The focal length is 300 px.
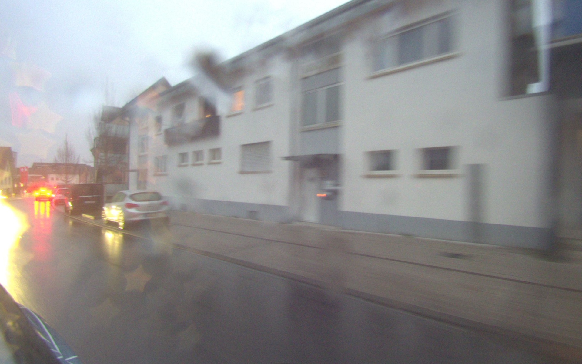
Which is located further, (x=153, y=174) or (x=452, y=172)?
(x=153, y=174)

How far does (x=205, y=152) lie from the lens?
16.5 metres

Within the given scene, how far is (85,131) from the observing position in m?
16.8

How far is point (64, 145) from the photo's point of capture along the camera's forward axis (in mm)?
35332

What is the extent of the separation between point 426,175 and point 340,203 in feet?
10.1

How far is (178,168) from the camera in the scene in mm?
18738

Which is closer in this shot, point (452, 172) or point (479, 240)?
point (479, 240)

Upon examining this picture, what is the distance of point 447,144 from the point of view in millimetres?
8008

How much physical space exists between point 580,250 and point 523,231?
1.06 m

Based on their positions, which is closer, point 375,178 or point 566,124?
point 566,124

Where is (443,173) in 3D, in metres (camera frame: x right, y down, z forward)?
(4.18, -0.18, 8.07)

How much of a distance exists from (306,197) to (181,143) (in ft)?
33.6

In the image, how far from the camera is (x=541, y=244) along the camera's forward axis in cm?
662

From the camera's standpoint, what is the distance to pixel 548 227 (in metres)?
6.55

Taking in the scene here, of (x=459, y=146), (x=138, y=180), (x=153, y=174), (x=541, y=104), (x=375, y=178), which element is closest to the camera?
(x=541, y=104)

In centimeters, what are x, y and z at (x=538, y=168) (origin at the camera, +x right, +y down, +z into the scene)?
(559, -27, 672)

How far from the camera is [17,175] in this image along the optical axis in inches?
2686

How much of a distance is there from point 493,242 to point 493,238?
0.36 ft

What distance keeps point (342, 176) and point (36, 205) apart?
164 ft

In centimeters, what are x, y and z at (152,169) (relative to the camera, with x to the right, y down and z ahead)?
(-958, -83, 2158)

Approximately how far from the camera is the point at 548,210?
6590 mm

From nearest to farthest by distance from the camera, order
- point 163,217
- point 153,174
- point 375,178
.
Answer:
1. point 375,178
2. point 163,217
3. point 153,174

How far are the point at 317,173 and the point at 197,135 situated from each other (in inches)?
343
